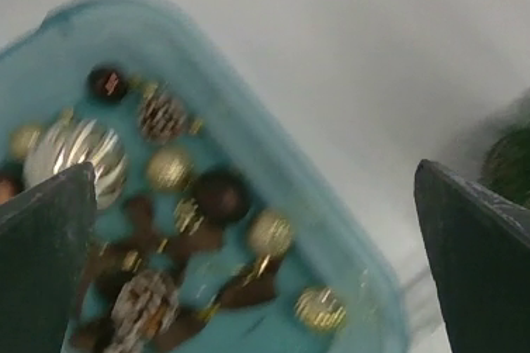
From the camera's view, which side of the gripper is the dark brown ball ornament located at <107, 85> not on, left or right?
[1] right
[2] left
Answer:
1
Sorting the ribbed gold ball located at <169, 166> and the dark brown ball ornament by pixel row counted from the top, smallest first, which ends up first in the list: the ribbed gold ball located at <169, 166> or the dark brown ball ornament?
[1] the ribbed gold ball
[2] the dark brown ball ornament
Answer:
2
Would pushing the gold glitter ball located at <270, 236> to the left, as seen from the camera, move it toward the ribbed gold ball located at <169, 166>?
[1] yes
[2] no
Answer:
1
From the viewpoint of someone facing the lens, which side is the dark brown ball ornament on when compared to the gold glitter ball located at <270, 236>, left or right?
[1] left
[2] right
Answer:
2
Which vertical line of a 3x3 composition grid lies closer to the ribbed gold ball located at <169, 166>: left or right?
[1] left
[2] right
Answer:
1
